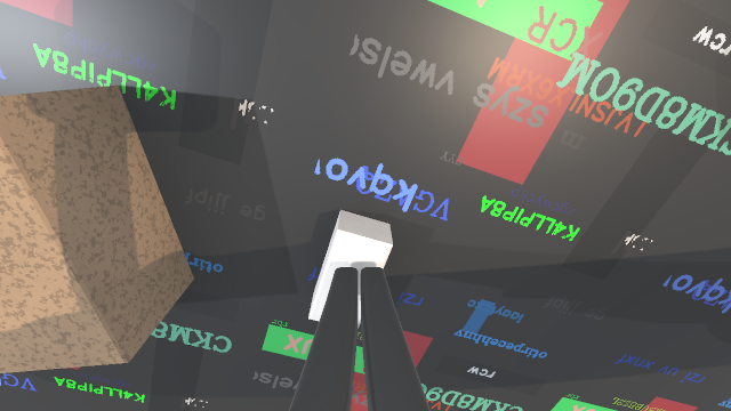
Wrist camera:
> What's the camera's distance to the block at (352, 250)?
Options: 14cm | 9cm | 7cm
14cm
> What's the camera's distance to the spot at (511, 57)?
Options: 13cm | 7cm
13cm
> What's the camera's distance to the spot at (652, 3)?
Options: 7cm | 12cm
12cm
